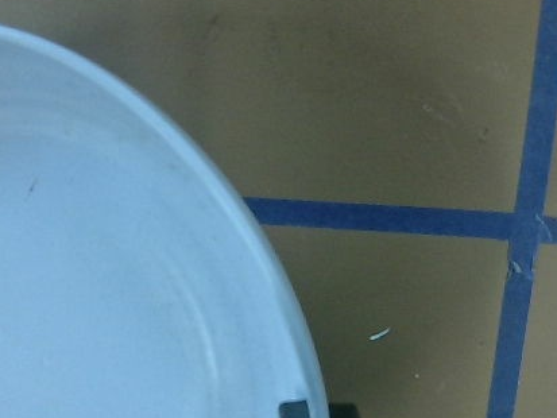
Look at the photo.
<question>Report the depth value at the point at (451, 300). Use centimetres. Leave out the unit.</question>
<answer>23.0</answer>
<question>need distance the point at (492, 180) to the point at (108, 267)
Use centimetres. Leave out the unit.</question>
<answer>13.3</answer>
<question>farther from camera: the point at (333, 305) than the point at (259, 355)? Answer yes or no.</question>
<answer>yes</answer>
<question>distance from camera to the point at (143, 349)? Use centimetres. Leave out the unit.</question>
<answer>19.3</answer>
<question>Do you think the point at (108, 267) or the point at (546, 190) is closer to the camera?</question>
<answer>point at (108, 267)</answer>
